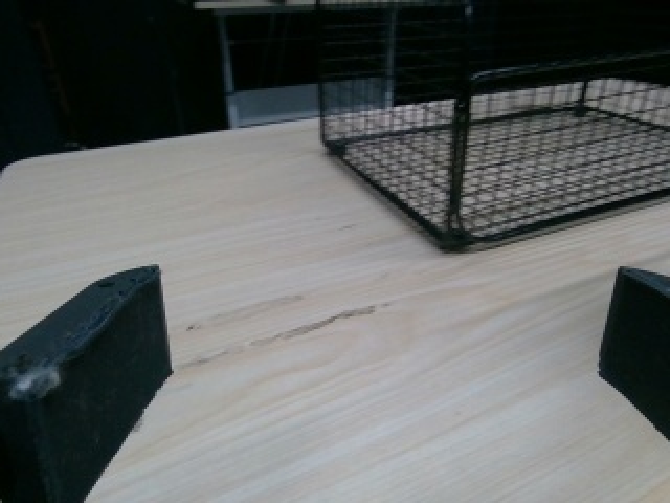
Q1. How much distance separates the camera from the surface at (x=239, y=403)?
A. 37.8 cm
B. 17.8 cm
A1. B. 17.8 cm

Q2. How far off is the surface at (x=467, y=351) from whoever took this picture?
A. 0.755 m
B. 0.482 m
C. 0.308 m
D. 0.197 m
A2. D. 0.197 m

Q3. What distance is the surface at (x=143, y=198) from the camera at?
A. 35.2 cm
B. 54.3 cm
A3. A. 35.2 cm

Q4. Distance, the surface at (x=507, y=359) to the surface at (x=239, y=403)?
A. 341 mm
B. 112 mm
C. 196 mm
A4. B. 112 mm

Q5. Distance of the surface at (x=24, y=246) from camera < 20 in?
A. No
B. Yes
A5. B. Yes

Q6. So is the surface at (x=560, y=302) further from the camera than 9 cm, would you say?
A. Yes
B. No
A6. A. Yes

